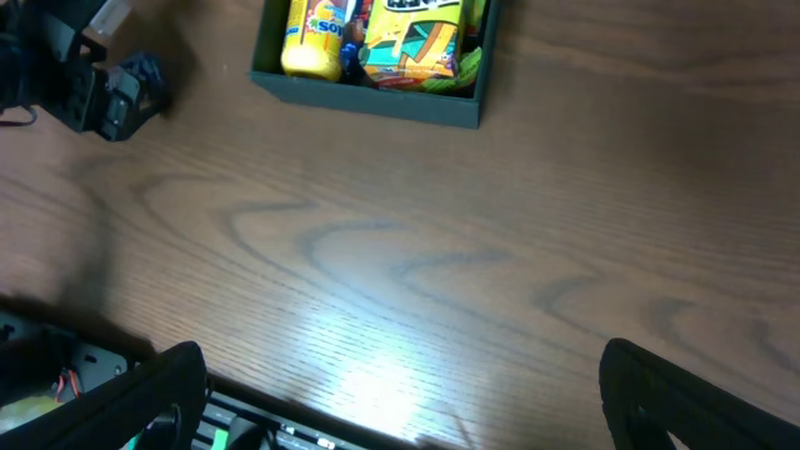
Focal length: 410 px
which direction should the robot hand go, and how much, to face the container at (375, 103) straight on
Report lengths in inches.
Left 0.8 inches / up 0.7 inches

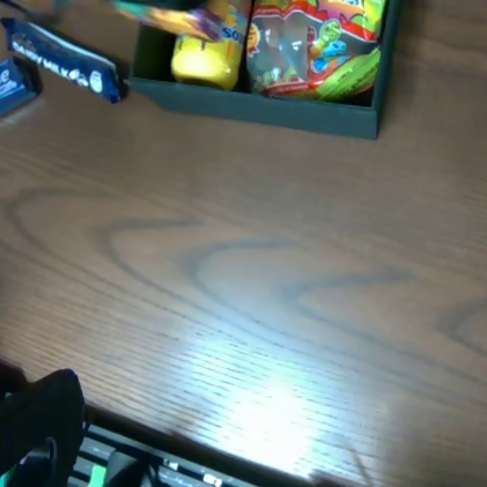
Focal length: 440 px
which direction should the robot hand go, and how much, to face the chocolate bar at (64, 61) straight on
Report lengths in inches.
Left 8.5 inches / up 2.2 inches

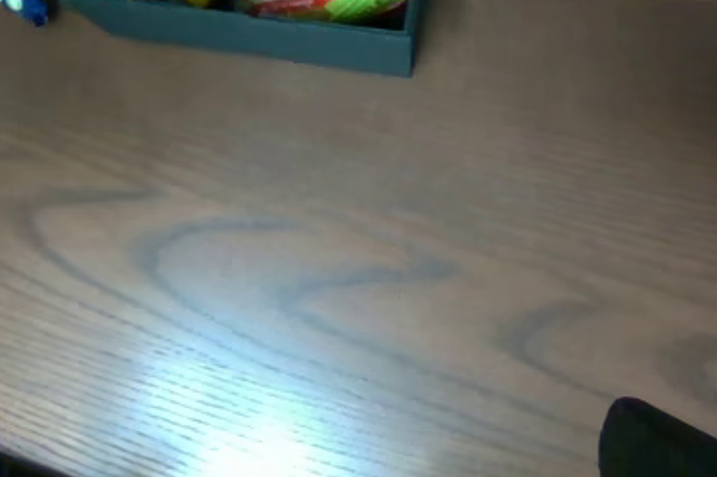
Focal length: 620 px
which direction should the robot hand go, and how much, to face the container at (254, 27) straight on
Report lengths in inches.
Left 0.8 inches / up 1.0 inches

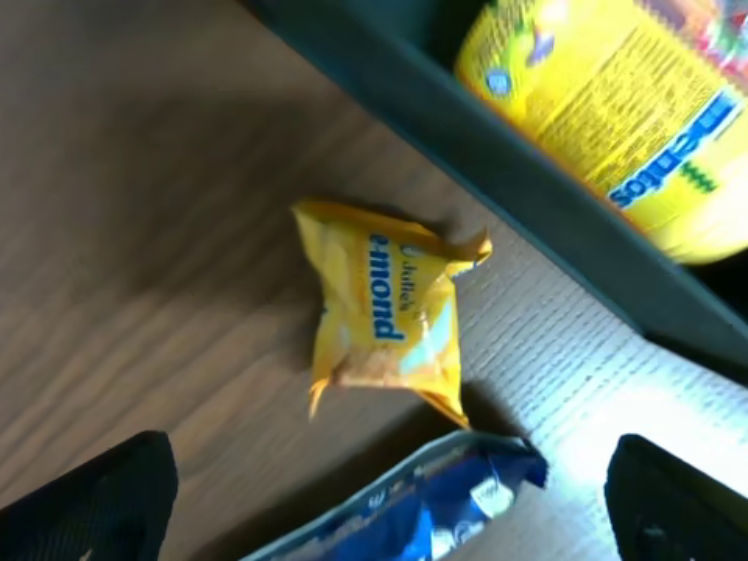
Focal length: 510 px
which direction should the robot hand go, and how much, to face the blue chocolate bar at (421, 499) straight on
Report lengths in inches.
Right 0.5 inches / down 2.6 inches

